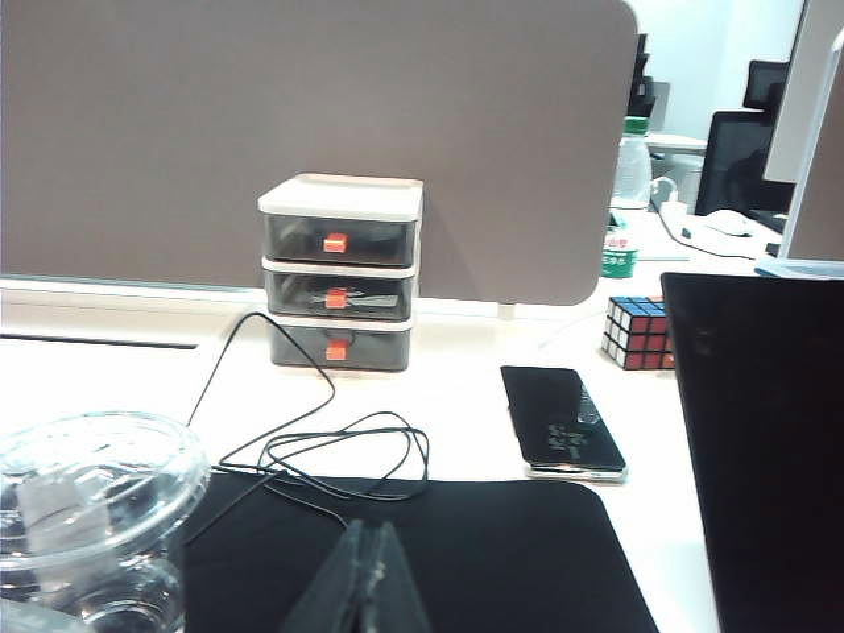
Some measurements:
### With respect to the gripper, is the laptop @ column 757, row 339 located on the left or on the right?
Right.

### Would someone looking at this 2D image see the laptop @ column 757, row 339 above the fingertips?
Yes.

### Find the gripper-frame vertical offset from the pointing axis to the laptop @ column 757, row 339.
Down by 0.110 metres.

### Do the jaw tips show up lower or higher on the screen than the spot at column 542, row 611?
Higher.

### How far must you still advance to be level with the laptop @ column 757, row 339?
0.228 metres.

